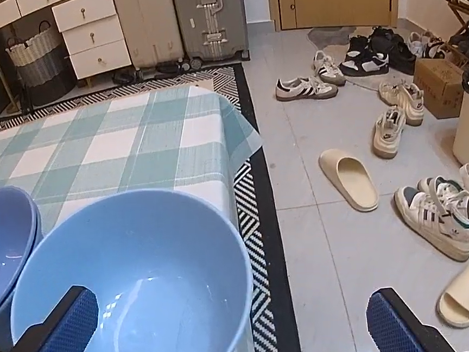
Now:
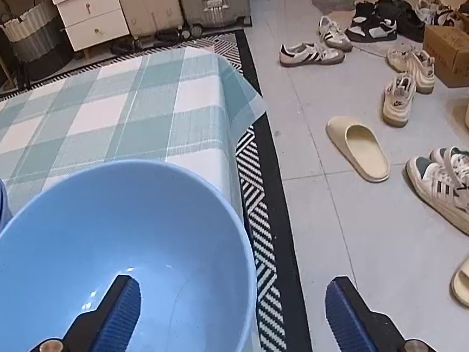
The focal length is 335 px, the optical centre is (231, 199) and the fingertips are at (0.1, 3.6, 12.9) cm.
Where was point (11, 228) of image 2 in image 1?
[45, 245]
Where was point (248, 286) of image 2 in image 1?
[246, 298]
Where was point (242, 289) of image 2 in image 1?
[242, 300]
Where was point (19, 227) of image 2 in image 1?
[52, 244]
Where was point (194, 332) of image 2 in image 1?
[201, 332]
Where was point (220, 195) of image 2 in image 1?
[226, 219]
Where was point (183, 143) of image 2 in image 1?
[189, 175]
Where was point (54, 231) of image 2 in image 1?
[83, 246]
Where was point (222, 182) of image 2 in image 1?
[224, 210]
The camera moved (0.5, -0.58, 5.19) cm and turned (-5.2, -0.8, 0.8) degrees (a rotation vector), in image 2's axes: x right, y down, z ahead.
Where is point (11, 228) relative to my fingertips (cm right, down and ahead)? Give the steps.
In image 1: (45, 245)
Lens distortion: too large to triangulate
Estimated depth ≈ 18.6 cm
Right of the camera ≈ -14.6 cm
Down from the camera ≈ 2.0 cm
Offset = (right, down, depth) − fingertips = (-14.6, 2.0, 18.6) − (0.1, 3.6, 12.9) = (-14.7, -1.6, 5.7) cm
Between the fingers? no
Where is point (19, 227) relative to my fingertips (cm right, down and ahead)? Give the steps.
In image 1: (52, 244)
Lens distortion: too large to triangulate
Estimated depth ≈ 19.0 cm
Right of the camera ≈ -14.2 cm
Down from the camera ≈ 1.9 cm
Offset = (right, down, depth) − fingertips = (-14.2, 1.9, 19.0) − (0.1, 3.6, 12.9) = (-14.3, -1.7, 6.1) cm
Between the fingers? no
